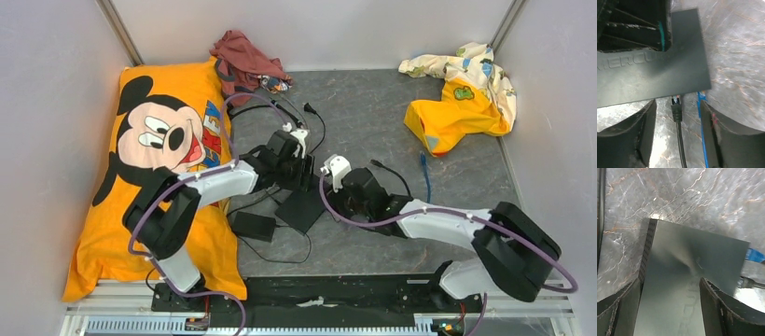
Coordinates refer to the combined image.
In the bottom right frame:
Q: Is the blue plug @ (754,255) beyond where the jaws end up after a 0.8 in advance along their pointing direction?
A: yes
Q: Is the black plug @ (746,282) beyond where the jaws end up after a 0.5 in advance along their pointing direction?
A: yes
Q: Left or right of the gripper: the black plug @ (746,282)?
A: right
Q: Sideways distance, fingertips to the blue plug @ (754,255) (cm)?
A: right by 9.2
